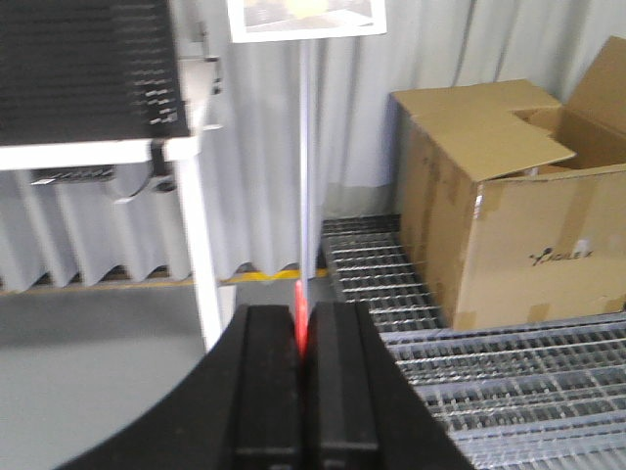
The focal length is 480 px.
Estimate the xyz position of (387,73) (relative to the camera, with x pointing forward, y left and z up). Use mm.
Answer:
(1581, -282, 456)

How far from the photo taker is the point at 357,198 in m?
1.849

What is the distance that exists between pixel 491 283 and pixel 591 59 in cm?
83.1

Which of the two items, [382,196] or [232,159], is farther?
[382,196]

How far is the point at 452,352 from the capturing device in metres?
1.287

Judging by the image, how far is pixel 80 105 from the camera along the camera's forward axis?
77.6 centimetres

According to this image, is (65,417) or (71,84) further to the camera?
(65,417)

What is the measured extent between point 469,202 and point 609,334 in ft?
2.048

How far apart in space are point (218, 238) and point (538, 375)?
104.4 centimetres

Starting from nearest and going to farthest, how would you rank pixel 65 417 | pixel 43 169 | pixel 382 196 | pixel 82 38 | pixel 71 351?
pixel 82 38
pixel 43 169
pixel 65 417
pixel 71 351
pixel 382 196

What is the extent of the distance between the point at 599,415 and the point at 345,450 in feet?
4.514

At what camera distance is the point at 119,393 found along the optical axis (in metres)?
1.374

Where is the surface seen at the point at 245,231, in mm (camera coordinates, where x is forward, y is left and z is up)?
(1761, 206, -65)

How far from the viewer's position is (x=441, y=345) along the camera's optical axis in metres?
1.288

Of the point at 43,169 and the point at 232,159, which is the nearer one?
the point at 43,169

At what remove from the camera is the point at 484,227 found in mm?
1114

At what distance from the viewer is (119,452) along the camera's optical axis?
0.063 metres

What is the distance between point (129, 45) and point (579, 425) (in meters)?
1.281

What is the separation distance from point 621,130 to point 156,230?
1.434 m

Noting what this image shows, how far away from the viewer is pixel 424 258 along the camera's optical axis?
1423mm

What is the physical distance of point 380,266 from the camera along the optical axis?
5.029 feet

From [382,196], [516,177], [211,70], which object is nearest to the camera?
[516,177]

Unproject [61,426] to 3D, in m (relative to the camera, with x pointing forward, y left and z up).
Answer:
(1.287, 0.635, -0.563)
